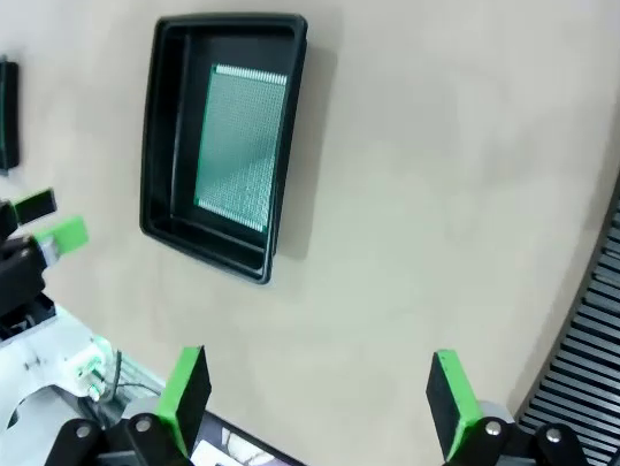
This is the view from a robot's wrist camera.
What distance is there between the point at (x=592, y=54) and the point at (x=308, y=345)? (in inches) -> 11.6
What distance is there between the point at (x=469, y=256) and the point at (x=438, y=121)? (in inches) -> 3.4
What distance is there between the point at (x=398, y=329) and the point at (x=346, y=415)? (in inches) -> 4.1
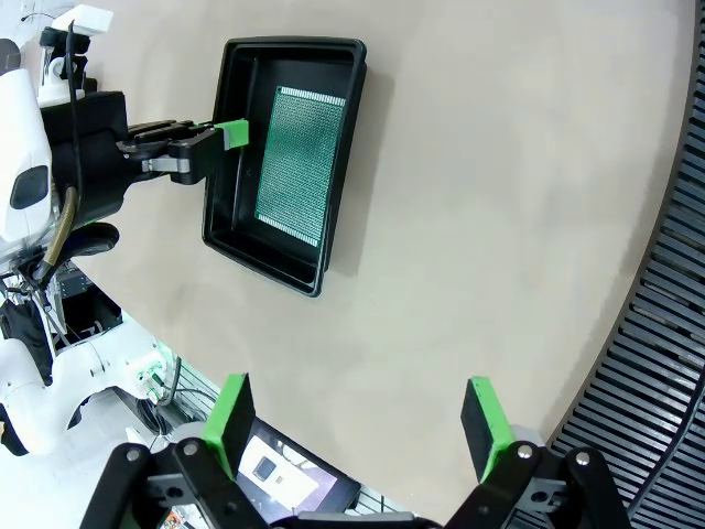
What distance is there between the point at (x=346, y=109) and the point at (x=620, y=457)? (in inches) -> 12.0
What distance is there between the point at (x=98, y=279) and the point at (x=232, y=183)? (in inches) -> 18.3
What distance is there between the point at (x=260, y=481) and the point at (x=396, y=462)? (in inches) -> 14.4
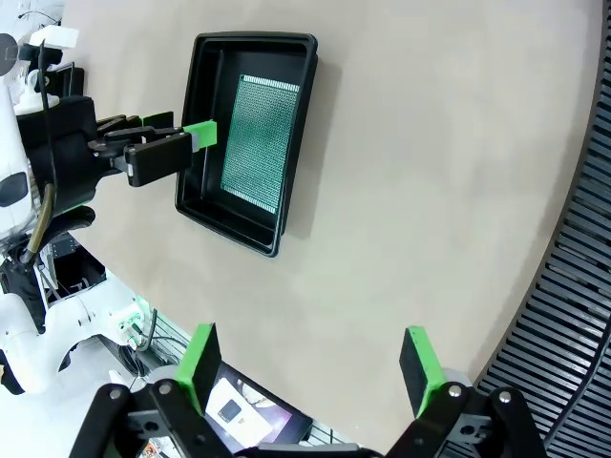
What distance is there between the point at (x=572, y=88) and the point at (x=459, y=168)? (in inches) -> 4.1
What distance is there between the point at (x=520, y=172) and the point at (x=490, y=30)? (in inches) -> 4.1
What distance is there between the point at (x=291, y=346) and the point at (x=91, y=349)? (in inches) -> 147.5
